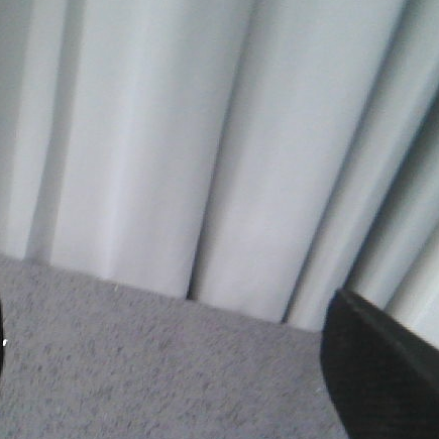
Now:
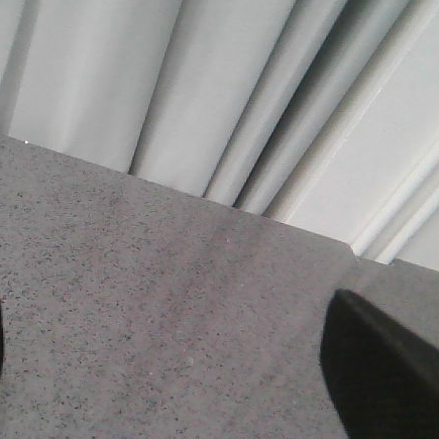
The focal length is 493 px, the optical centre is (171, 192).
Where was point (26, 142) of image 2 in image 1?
[67, 270]
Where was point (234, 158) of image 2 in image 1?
[318, 274]
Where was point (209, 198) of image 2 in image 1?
[290, 323]
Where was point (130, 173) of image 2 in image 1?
[188, 298]
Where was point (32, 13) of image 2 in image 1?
[63, 129]
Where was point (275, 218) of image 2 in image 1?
hidden
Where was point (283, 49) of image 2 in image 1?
[365, 139]
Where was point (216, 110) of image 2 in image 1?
[286, 218]
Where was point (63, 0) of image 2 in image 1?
[94, 112]
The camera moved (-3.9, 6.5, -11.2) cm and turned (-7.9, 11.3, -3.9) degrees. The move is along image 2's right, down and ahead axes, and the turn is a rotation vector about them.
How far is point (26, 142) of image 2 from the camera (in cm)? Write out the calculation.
In image 1: (67, 270)
Lens distortion: small
Corrected for the turn = (67, 270) rotated by (7.9, -11.3, 3.9) degrees = (-42, 193)
Parallax in x = -42 − 26 = -68 px
Pixels from centre = -42 − 171 = -213 px
Depth = (focal length × move right − pixels from centre × move ahead) / parallax = (493 × (-3.9) − (-213) × (-11.2)) / (-68) = (-1922.7 − 2385.6) / (-68) = -4308.3 / (-68) = 63.4 cm
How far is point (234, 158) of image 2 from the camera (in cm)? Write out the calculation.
In image 1: (318, 274)
Lens distortion: small
Corrected for the turn = (318, 274) rotated by (7.9, -11.3, 3.9) degrees = (212, 209)
Parallax in y = 209 − 158 = 51 px
Pixels from centre = 209 − 192 = 17 px
Depth = (focal length × move down − pixels from centre × move ahead) / parallax = (493 × 6.5 − 17 × (-11.2)) / 51 = (3204.5 − (-190.4)) / 51 = 3394.9 / 51 = 66.6 cm
